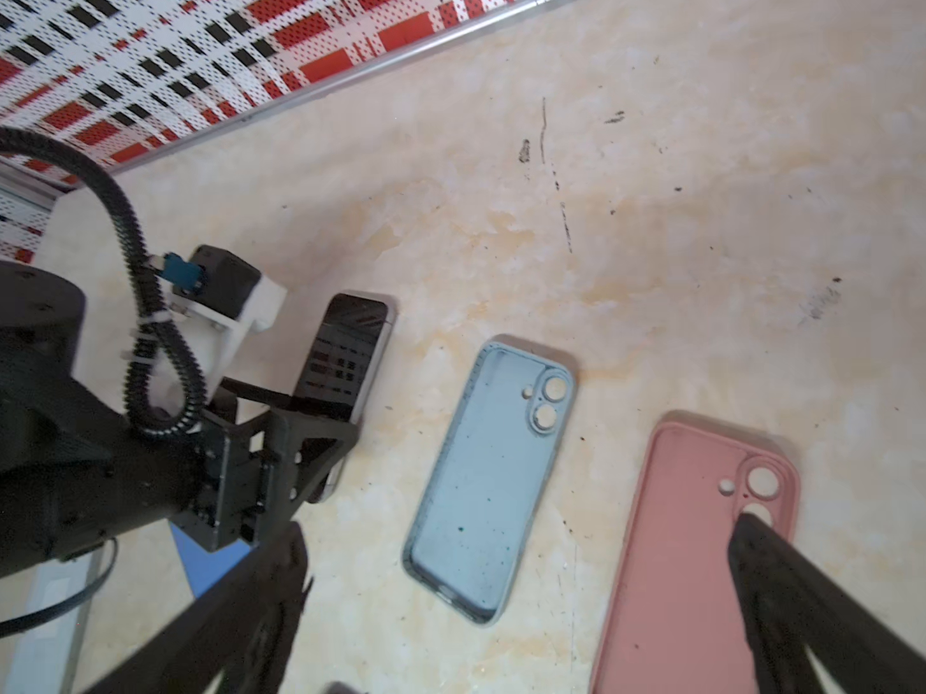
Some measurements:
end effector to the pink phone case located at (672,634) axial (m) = 0.060
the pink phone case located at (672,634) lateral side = right
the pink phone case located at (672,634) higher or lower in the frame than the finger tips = lower
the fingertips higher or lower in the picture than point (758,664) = higher
